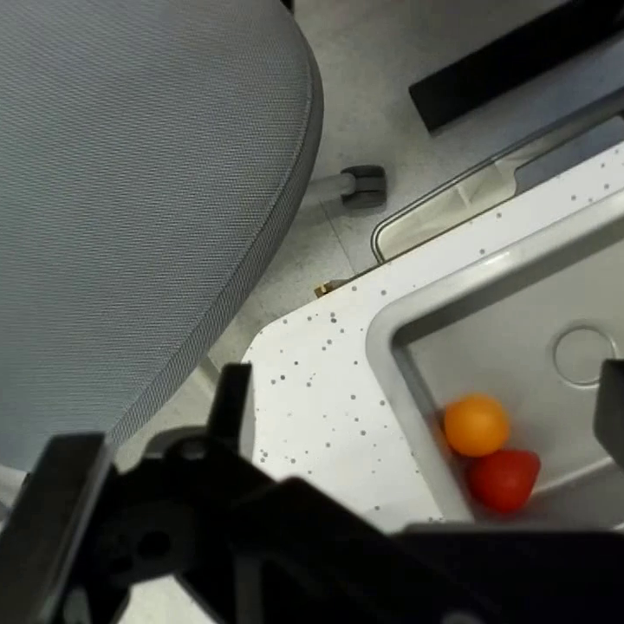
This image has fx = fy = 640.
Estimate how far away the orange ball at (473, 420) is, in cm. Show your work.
Physical size ~ 3.9 cm
Edge pixels: (464, 396), (487, 455)
Size in the image = sqrt((487 - 464)**2 + (455 - 396)**2) = 63 px
Distance = focal length * physical size / size in the image = 640 * 3.9 / 63 = 39.6 cm
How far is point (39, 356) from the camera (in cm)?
51.3
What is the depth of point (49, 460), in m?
0.109
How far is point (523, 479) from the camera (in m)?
0.385
